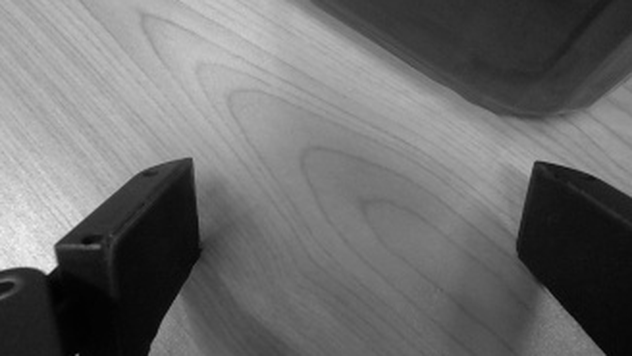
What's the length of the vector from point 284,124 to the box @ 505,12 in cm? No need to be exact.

6

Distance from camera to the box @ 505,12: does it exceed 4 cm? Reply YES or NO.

YES

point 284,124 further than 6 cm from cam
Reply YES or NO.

YES

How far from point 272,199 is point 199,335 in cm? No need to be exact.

4

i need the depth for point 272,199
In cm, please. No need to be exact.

11

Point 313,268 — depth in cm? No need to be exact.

10

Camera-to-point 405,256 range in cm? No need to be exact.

10

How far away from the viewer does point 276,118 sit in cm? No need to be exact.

12

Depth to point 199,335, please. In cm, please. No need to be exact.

9

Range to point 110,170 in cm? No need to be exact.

11

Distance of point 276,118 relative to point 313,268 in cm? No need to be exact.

4

